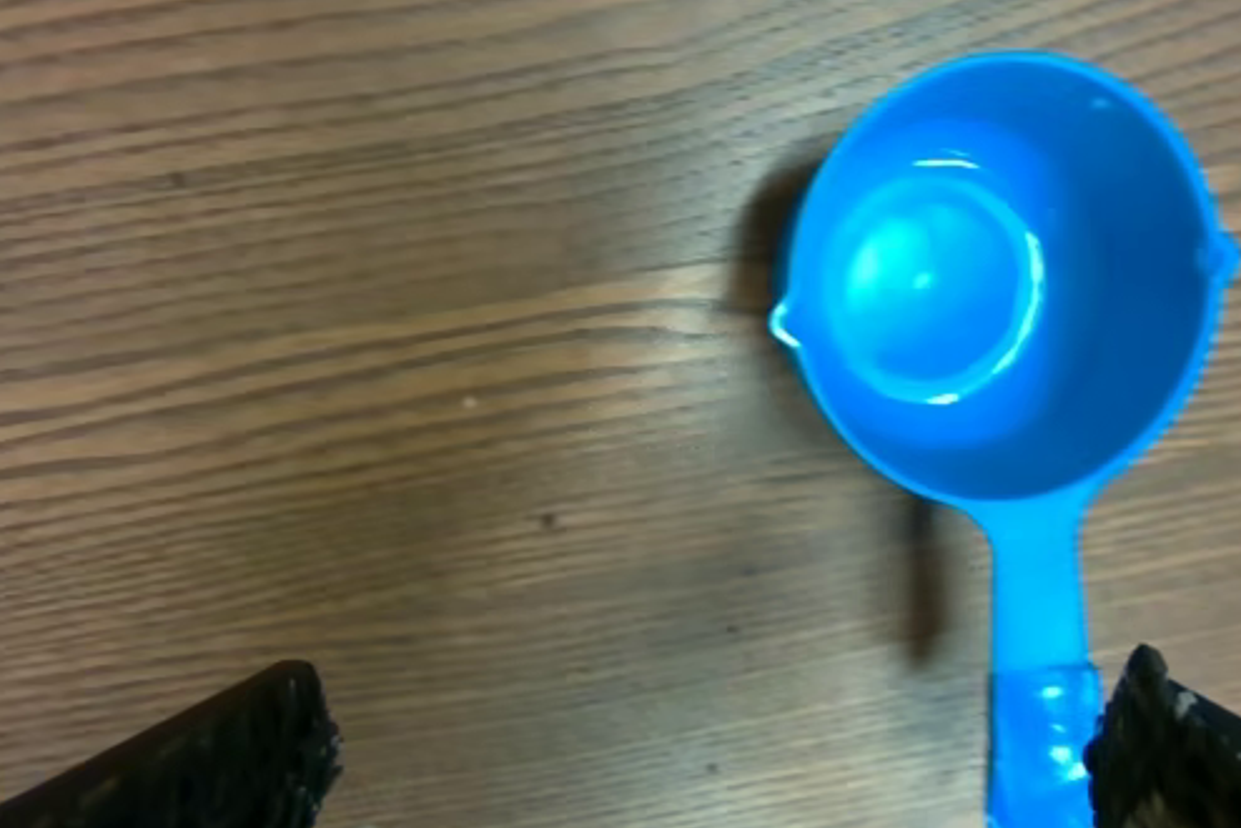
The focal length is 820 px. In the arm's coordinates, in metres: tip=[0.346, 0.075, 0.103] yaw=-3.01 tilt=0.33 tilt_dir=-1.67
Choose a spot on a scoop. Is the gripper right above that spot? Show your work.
Scoop: pixel (1014, 257)
Going straight down, the gripper lands at: (692, 495)
Gap right in the picture ≈ 0.078 m
Gap up in the picture ≈ 0.059 m
Picture right, in the arm's axes = (cos(yaw), sin(yaw)) = (cos(-3.01), sin(-3.01)) = (-0.991, -0.131)
Picture up, in the arm's axes = (-sin(yaw), cos(yaw)) = (0.131, -0.991)
Move = gap right * picture right + gap up * picture up = 0.078 * (-0.991, -0.131) + 0.059 * (0.131, -0.991) = (-0.070, -0.069) m
Target = tip + move = (0.346, 0.075) + (-0.070, -0.069) = (0.276, 0.006) m
Length of the move = sqrt((-0.070)^2 + (-0.069)^2) = 0.098 m
Lined up (within 0.02 m)? 0.098 >= 0.02, so no
